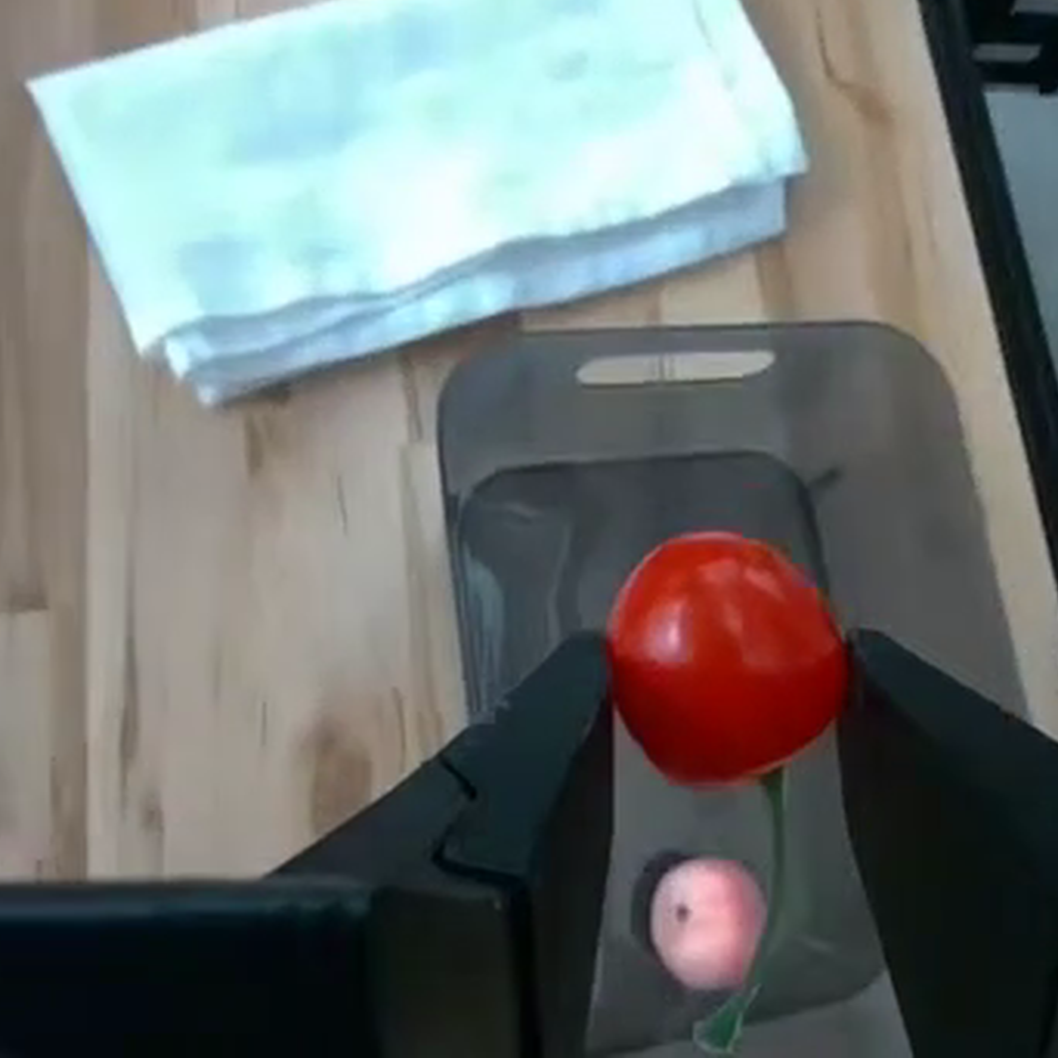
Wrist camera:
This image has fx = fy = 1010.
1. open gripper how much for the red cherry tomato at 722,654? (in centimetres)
2.4 centimetres
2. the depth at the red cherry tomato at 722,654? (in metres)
0.097 metres
